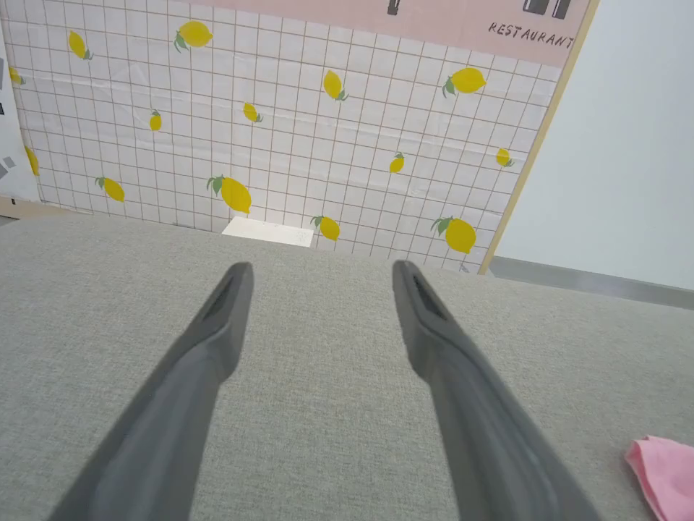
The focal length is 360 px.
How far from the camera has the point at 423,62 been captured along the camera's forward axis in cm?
70.3

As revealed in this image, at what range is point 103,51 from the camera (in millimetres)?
678

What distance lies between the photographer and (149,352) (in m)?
0.231

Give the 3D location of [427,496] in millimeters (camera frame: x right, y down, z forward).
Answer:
(41, 123, 193)

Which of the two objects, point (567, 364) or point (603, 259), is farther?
point (603, 259)

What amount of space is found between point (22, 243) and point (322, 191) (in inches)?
23.72

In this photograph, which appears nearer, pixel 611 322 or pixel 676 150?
pixel 611 322

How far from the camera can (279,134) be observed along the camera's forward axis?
77.1cm

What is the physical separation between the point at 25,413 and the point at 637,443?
36.4cm

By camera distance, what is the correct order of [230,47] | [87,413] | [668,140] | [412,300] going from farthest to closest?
[668,140] > [230,47] > [87,413] > [412,300]

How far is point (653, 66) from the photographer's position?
0.857 meters

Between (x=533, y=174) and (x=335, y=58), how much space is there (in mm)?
613

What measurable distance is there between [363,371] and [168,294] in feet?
0.553

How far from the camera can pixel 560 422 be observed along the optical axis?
25.3cm

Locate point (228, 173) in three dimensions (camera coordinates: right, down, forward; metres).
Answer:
(-0.281, -0.207, 0.815)

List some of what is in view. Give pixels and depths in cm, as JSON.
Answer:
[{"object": "tiled wall panel", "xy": [280, 109], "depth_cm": 74.4}]

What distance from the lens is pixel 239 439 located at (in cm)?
19.7

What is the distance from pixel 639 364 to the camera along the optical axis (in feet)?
1.089
